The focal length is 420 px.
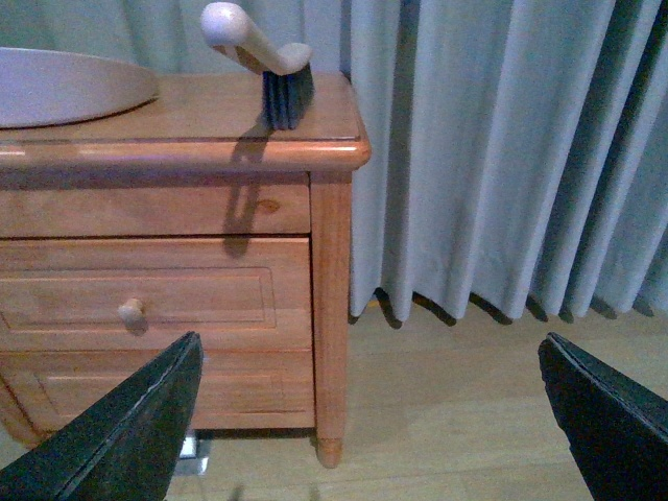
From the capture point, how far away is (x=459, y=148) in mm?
755

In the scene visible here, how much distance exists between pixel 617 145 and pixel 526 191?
17.4 cm

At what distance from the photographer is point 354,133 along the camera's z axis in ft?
1.20

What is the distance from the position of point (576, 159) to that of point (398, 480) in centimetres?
64.3

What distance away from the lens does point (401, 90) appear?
2.211ft

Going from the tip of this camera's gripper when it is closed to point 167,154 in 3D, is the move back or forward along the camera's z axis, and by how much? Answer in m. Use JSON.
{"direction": "forward", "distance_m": 0.238}

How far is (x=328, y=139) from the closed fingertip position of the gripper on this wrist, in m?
0.28

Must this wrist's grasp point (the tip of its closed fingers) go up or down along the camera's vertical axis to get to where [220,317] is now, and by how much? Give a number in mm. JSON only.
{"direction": "down", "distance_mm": 44}

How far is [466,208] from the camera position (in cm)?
79.1

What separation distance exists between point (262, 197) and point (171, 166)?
0.265ft

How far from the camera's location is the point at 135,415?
0.238ft

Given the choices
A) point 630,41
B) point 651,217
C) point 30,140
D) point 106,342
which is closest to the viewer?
point 30,140

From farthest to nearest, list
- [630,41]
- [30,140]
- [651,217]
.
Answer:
[651,217]
[630,41]
[30,140]

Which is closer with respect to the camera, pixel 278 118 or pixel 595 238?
pixel 278 118

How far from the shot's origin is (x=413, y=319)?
0.95 meters

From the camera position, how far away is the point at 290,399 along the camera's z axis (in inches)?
20.35

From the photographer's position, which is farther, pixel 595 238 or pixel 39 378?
pixel 595 238

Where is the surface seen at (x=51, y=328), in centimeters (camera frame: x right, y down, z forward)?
(-30.7, 7.9, 44.8)

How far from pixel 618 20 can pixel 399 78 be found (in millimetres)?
346

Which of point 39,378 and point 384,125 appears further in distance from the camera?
point 384,125

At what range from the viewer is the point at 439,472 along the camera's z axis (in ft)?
2.13

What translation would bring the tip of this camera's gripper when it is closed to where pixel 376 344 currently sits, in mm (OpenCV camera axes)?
(82, 168, 786)

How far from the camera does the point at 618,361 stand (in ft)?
2.75

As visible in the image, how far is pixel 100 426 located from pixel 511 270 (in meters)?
0.89

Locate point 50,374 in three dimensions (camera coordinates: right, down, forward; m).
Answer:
(-0.334, 0.140, 0.485)

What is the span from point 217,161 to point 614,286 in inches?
37.43

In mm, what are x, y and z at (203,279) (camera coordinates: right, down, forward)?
(-131, 24, 415)
